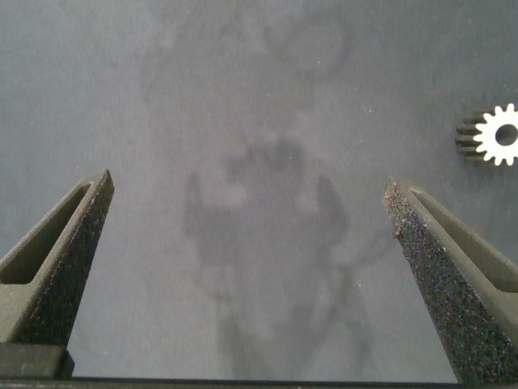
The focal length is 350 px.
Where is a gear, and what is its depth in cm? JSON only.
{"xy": [498, 135], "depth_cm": 24.9}
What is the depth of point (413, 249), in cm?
10.5
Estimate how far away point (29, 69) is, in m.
0.302
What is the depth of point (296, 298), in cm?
30.3
